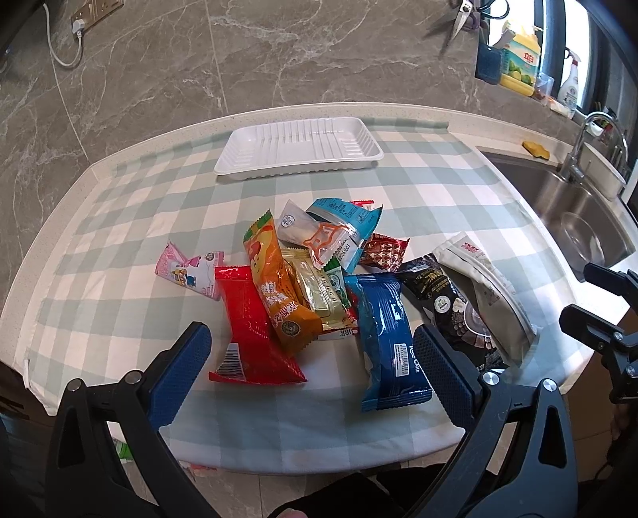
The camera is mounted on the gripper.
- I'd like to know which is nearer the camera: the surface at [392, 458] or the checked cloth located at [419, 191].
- the surface at [392, 458]
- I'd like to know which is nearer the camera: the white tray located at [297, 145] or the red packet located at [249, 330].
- the red packet
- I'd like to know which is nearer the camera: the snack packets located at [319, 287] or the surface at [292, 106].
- the snack packets located at [319, 287]
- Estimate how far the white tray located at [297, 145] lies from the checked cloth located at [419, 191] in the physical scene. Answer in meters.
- 0.261 m
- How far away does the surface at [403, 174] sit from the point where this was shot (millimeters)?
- 386 mm
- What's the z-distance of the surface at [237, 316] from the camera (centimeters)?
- 19.9 cm
